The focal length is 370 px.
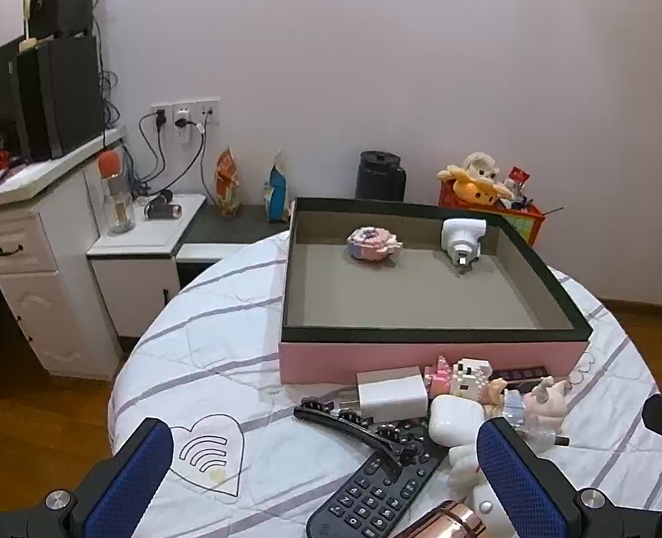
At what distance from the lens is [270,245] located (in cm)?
45.5

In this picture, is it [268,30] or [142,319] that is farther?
[142,319]

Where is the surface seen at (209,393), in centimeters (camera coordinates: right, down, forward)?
(-9.5, 9.5, 26.2)

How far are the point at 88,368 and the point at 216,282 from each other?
3.267ft

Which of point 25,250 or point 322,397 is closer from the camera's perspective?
point 322,397

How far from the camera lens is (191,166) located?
1211 mm

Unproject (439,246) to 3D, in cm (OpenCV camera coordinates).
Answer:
(14.4, -3.2, 47.5)

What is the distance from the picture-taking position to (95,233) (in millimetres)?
996

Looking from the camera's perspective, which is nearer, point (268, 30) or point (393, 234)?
point (393, 234)

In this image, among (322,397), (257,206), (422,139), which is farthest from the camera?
(257,206)

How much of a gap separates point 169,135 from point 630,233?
203.9 cm

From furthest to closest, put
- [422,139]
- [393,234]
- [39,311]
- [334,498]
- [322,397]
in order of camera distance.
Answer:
1. [422,139]
2. [39,311]
3. [393,234]
4. [322,397]
5. [334,498]

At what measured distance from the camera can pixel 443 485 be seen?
21.2 centimetres

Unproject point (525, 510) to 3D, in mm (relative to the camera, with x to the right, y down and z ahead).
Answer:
(49, 57, 66)

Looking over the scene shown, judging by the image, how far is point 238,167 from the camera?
1224 mm

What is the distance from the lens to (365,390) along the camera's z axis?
257mm

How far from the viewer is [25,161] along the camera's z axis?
80.4 centimetres

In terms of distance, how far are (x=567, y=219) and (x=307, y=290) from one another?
143.5cm

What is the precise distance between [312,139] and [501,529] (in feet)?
3.915

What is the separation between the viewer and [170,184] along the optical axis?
1238 mm

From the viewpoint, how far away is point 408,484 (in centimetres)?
20.4

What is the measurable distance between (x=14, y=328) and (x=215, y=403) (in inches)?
65.82

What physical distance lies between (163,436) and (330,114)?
1.189 meters
